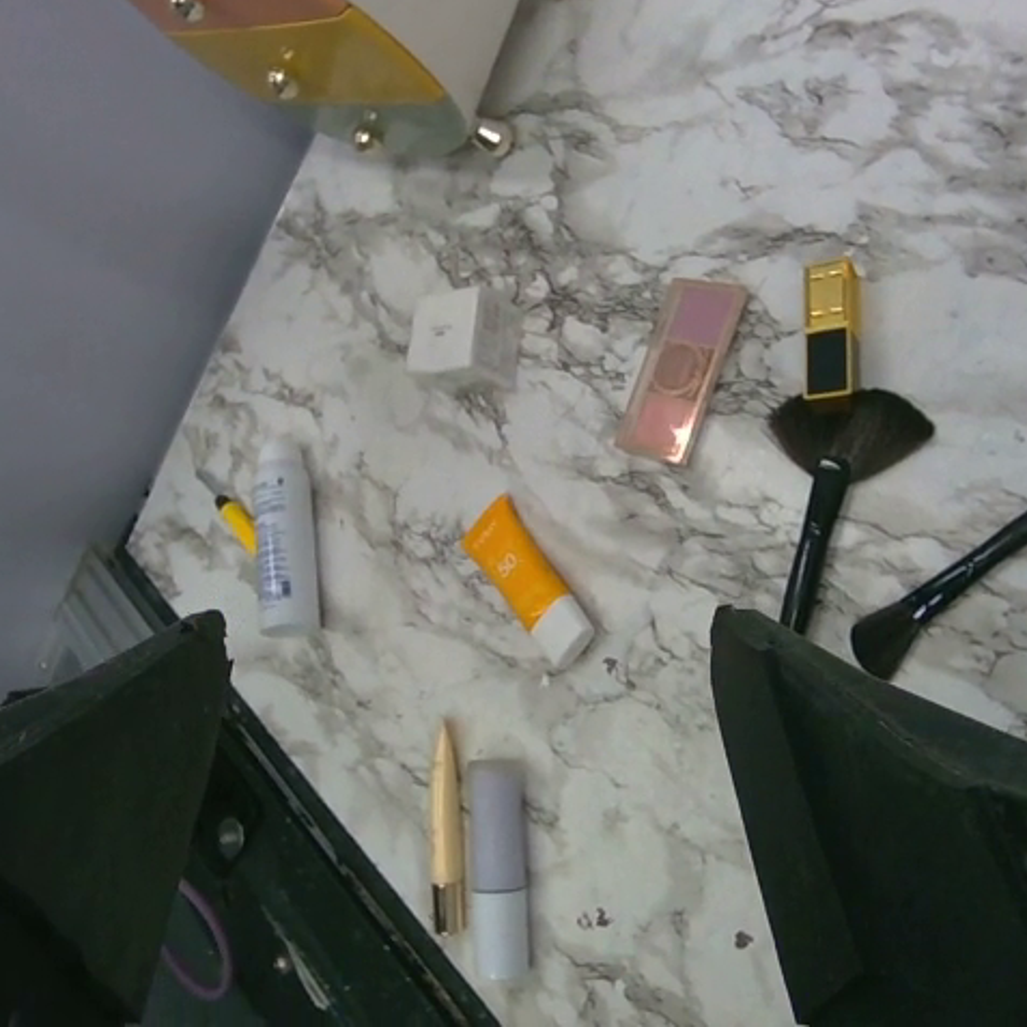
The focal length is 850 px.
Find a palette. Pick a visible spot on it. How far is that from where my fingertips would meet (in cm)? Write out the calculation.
Where the fingertips would meet: at (472, 627), depth ≈ 14.9 cm
Palette: at (702, 311), depth ≈ 47.6 cm
Ahead = object depth - fingertip depth = 47.6 - 14.9 = 32.7 cm
Right of the fingertips ≈ 11.7 cm
Down from the fingertips ≈ -13.5 cm
Total distance = sqrt(ahead^2 + right^2 + down^2) = sqrt(32.7^2 + 11.7^2 + (-13.5)^2) = 37.3 cm
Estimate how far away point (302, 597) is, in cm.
61.3
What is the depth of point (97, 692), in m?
0.10
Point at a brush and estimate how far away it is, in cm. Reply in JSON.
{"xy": [890, 629], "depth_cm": 38.7}
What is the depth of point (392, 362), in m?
0.64
